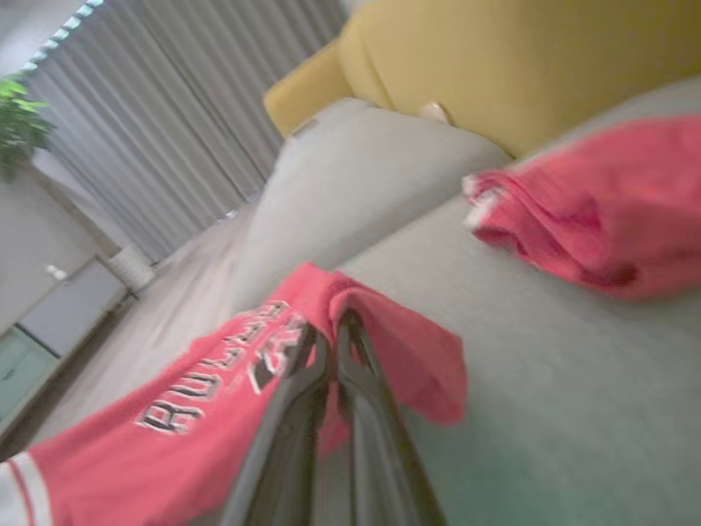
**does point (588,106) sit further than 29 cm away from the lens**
yes

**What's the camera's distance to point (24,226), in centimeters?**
I'd estimate 270.8 cm.

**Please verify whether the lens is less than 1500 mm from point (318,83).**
no

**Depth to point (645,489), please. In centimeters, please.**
About 12.4 cm.

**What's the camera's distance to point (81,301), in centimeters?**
240.2 cm or so.

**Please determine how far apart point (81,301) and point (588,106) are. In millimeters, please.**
Just about 2961 mm.

